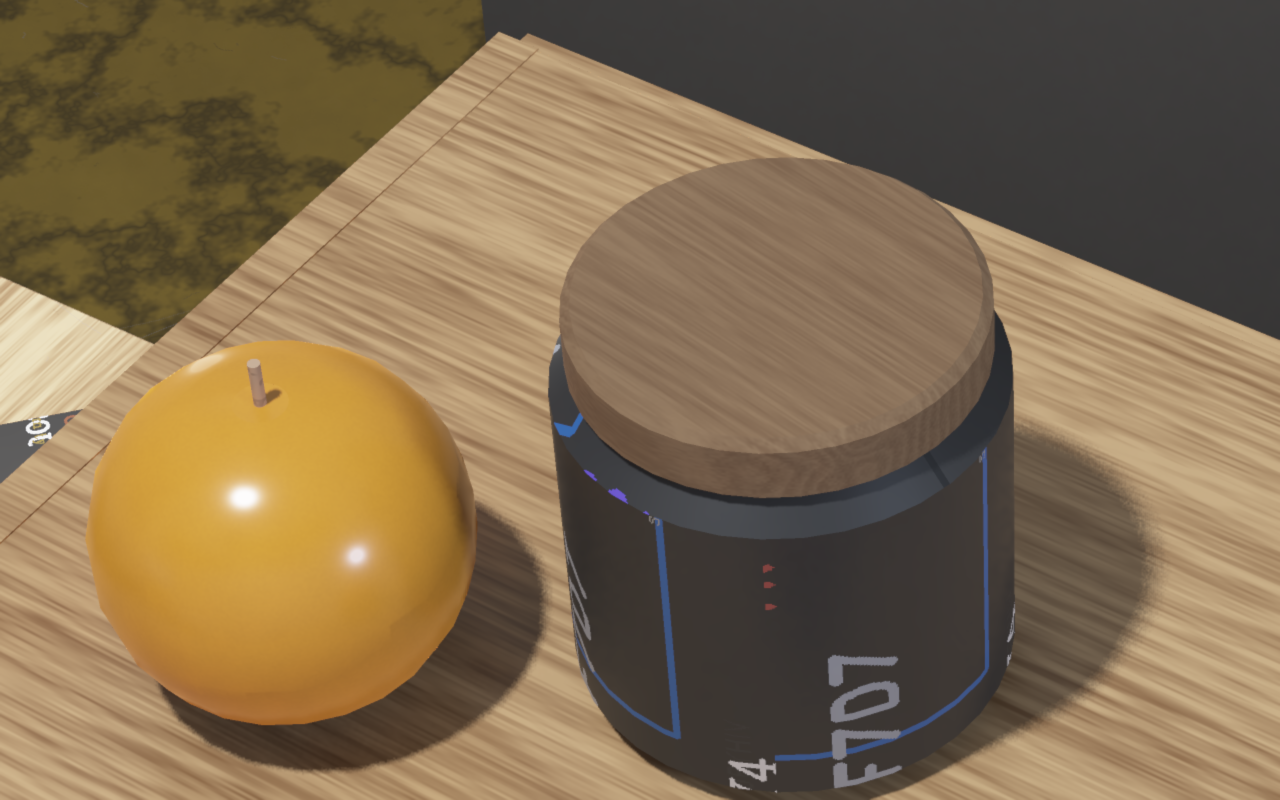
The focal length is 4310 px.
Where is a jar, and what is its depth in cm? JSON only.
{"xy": [786, 473], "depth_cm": 76.0}
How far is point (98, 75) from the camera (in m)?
2.846
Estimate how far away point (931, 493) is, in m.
0.772
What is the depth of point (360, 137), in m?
2.783
